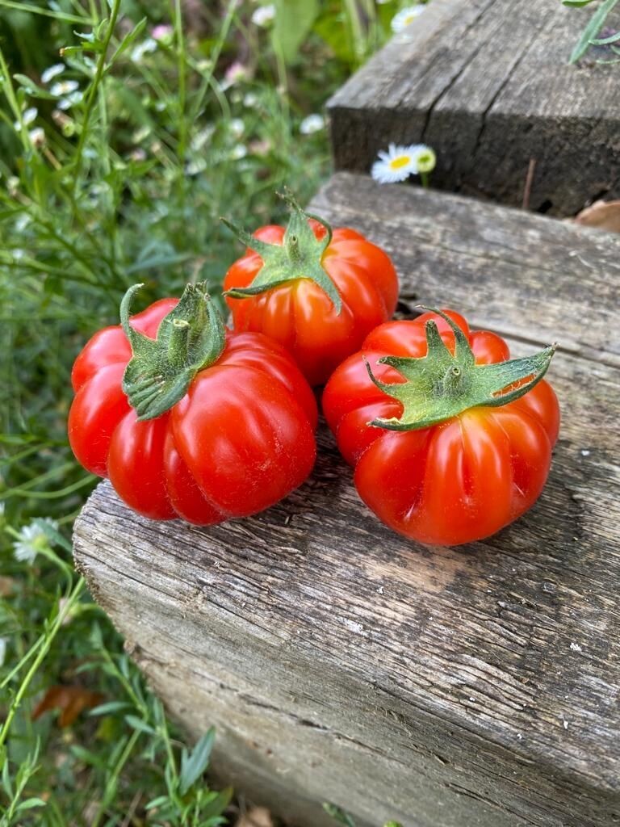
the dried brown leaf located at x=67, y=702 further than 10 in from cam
yes

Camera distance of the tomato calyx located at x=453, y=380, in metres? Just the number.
0.282

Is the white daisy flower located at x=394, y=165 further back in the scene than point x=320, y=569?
yes

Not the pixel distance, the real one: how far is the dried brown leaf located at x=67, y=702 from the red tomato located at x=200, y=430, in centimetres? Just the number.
22.7

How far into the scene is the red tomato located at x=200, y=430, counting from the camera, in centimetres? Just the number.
28.5

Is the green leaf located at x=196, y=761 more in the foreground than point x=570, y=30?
yes

